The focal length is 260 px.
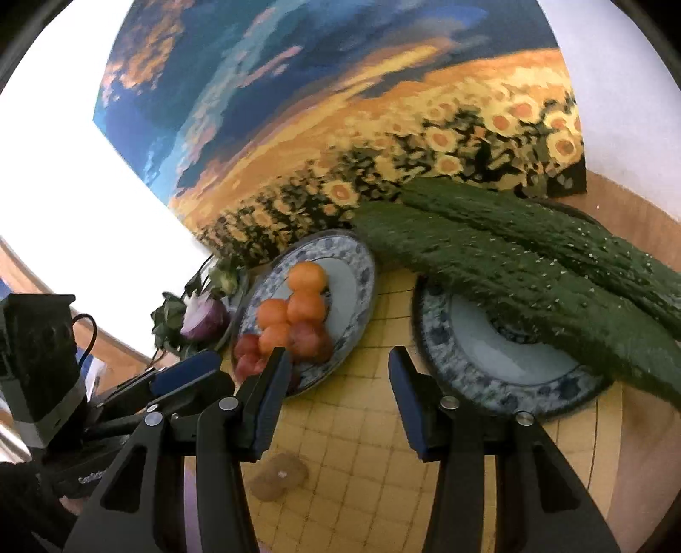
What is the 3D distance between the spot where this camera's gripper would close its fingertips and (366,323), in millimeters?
51

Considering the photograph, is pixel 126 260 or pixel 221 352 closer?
pixel 221 352

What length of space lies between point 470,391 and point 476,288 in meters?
0.054

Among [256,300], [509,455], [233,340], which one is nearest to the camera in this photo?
[509,455]

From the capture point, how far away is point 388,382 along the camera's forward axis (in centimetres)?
16.0

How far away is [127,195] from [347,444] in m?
0.509

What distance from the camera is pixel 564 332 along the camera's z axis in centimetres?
7.7

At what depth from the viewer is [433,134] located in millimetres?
160

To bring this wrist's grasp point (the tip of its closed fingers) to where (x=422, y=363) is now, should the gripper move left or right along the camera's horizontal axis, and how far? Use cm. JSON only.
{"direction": "right", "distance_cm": 4.9}

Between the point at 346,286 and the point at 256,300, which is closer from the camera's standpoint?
the point at 346,286

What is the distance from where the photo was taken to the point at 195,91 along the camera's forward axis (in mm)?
169

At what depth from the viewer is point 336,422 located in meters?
0.163

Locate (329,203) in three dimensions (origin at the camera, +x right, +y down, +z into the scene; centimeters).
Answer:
(-1.1, -7.9, 24.8)

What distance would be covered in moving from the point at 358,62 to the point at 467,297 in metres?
0.167

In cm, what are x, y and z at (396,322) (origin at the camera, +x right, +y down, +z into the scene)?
(3.9, 2.7, 18.3)

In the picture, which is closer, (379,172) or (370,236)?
(370,236)

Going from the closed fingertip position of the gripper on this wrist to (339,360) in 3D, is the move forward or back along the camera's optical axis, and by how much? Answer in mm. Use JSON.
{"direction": "forward", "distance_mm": 43}

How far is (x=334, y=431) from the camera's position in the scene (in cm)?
16.0

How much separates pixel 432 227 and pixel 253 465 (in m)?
0.228

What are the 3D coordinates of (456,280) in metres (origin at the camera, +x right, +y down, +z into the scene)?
(0.058, -0.002, 0.122)

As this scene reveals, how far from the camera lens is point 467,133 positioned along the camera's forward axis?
5.85 inches

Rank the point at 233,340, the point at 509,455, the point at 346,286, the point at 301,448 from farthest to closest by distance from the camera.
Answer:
the point at 233,340
the point at 346,286
the point at 301,448
the point at 509,455

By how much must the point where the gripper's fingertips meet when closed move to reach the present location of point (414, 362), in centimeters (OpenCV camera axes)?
(4.6, 1.3, 2.9)

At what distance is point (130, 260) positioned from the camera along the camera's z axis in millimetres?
397

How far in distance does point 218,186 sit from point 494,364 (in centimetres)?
31.7

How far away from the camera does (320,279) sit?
22.6 cm

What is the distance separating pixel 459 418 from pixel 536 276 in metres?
0.071
